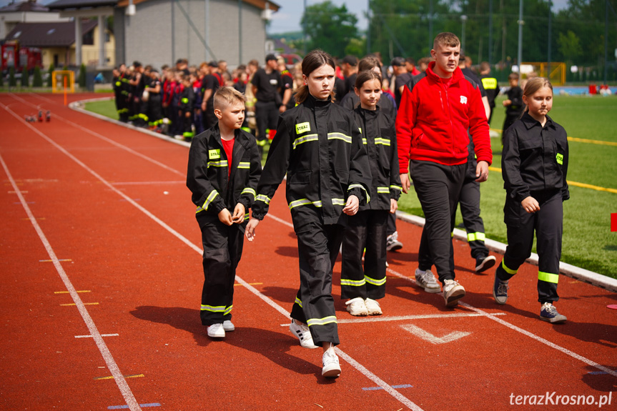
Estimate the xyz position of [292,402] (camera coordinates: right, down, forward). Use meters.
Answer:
(-0.10, 1.21, 4.42)

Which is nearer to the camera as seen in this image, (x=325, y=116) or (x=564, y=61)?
(x=325, y=116)

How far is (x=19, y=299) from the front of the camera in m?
6.53

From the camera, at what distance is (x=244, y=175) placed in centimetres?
561

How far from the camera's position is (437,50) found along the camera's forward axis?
6406 millimetres

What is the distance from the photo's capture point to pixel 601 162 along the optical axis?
17.0 meters

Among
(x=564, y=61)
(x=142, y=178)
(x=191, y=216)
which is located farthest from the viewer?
(x=564, y=61)

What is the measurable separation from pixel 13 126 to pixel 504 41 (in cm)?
3122

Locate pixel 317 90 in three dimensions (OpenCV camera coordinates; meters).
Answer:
(0.06, -0.79, 4.94)

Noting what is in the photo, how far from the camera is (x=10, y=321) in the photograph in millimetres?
5914

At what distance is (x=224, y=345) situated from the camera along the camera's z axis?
17.9ft

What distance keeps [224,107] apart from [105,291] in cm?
244

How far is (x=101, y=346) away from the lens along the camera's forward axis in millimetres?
5359

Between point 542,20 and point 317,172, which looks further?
point 542,20

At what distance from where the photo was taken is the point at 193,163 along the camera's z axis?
546 centimetres

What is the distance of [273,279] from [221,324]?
1.89 metres

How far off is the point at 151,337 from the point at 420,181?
272 cm

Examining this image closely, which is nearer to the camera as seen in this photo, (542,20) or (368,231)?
(368,231)

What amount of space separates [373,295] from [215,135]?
2.07 m

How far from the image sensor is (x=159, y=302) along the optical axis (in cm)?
655

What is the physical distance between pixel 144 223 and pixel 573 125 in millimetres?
21554

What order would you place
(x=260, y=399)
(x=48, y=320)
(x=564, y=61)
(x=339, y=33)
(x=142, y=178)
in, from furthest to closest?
(x=564, y=61), (x=339, y=33), (x=142, y=178), (x=48, y=320), (x=260, y=399)

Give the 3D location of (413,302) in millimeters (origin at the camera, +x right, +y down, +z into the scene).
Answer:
(983, 909, 6699)
